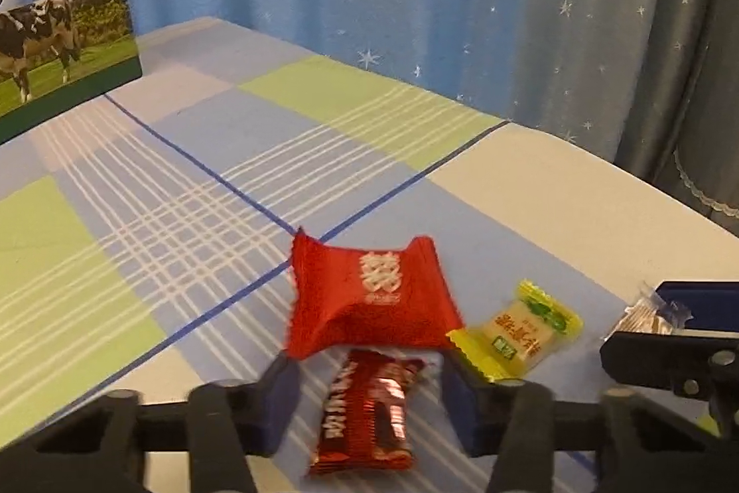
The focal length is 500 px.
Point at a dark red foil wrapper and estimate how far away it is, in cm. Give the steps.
Pixel: (364, 409)
Opposite edges: (323, 410), (405, 419)
Size in the image = sqrt((405 - 323)**2 + (419 - 410)**2) = 82 px
True size ~ 2.5 cm
Depth = focal length * true size / size in the image = 500 * 2.5 / 82 = 15.2 cm
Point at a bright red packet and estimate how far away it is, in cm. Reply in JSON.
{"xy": [353, 296], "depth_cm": 16.4}
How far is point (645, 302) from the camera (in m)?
0.163
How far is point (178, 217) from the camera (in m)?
0.233
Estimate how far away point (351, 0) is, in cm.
63.2
